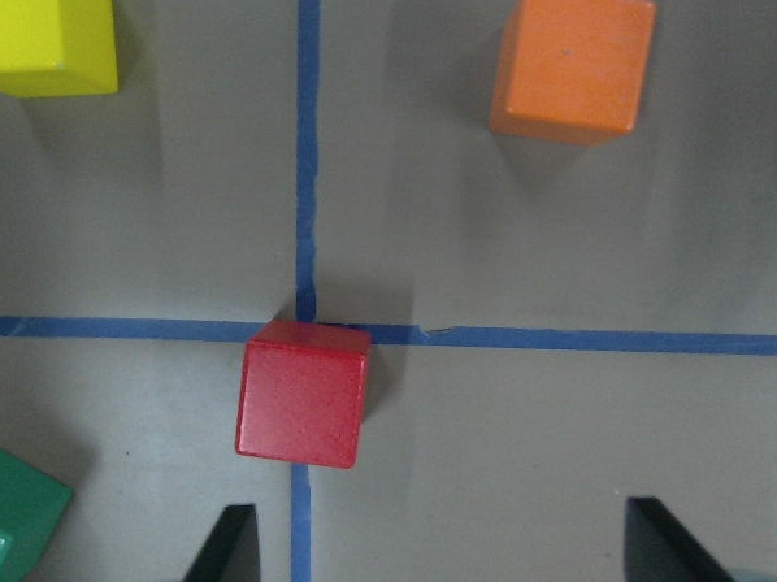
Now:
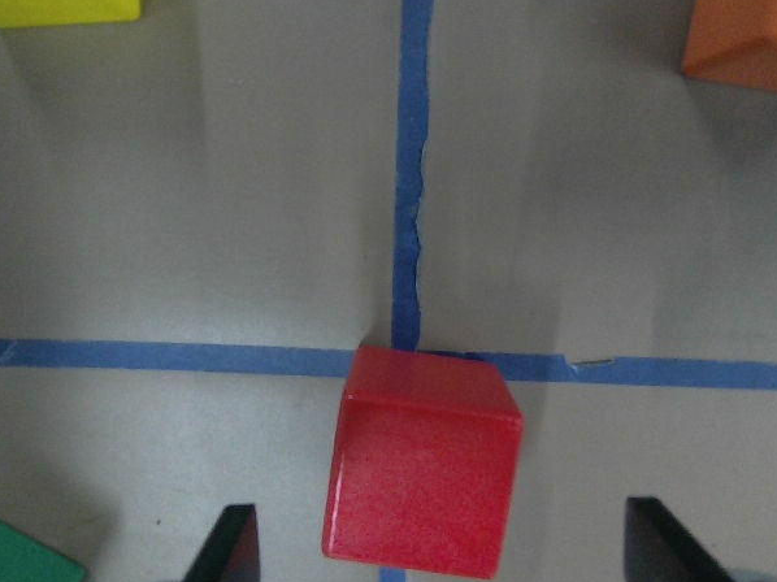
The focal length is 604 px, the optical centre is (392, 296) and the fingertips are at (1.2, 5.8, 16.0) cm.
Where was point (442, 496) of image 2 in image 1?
[314, 408]
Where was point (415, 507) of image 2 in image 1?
[296, 416]
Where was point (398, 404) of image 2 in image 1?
[284, 346]
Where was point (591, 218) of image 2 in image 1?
[433, 230]
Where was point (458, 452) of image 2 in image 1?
[324, 378]
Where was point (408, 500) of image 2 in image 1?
[292, 411]
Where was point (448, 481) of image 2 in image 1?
[318, 397]
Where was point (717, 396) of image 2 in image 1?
[527, 354]
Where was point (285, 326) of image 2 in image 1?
[219, 306]
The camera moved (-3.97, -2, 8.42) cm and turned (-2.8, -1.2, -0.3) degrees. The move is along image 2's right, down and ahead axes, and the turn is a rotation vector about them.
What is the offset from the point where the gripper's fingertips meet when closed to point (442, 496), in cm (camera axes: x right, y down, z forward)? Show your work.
Match in image 1: (314, 408)
Lens distortion: small
Corrected for the turn = (314, 408) rotated by (2.8, 1.2, 0.3) degrees = (327, 377)
Disparity in y = 377 - 496 = -119 px
Pixels from centre = 377 - 296 = 81 px
Depth = (focal length · move down - pixels from centre · move ahead) / disparity = (604 · (-2) - 81 · 8.42) / (-119) = (-1208 - 682.02) / (-119) = -1890.02 / (-119) = 15.9 cm
Right of the camera = (x - centre x) · depth / focal length = (442 - 392) · 15.9 / 604 = 1.3 cm
Down from the camera = (y - centre y) · depth / focal length = (496 - 296) · 15.9 / 604 = 5.3 cm
Offset = (right, down, depth) - fingertips = (1.3, 5.3, 15.9) - (1.2, 5.8, 16.0) = (0.1, -0.5, -0.1) cm
Between the fingers? yes
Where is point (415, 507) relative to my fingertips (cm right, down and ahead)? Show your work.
Match in image 1: (296, 416)
Lens distortion: small
Corrected for the turn = (296, 416) rotated by (2.8, 1.2, 0.3) degrees = (309, 385)
Disparity in y = 385 - 507 = -122 px
Pixels from centre = 385 - 296 = 89 px
Depth = (focal length · move down - pixels from centre · move ahead) / disparity = (604 · (-2) - 89 · 8.42) / (-122) = (-1208 - 749.38) / (-122) = -1957.38 / (-122) = 16.0 cm
Right of the camera = (x - centre x) · depth / focal length = (415 - 392) · 16.0 / 604 = 0.6 cm
Down from the camera = (y - centre y) · depth / focal length = (507 - 296) · 16.0 / 604 = 5.6 cm
Offset = (right, down, depth) - fingertips = (0.6, 5.6, 16.0) - (1.2, 5.8, 16.0) = (-0.6, -0.2, 0.0) cm
Between the fingers? yes
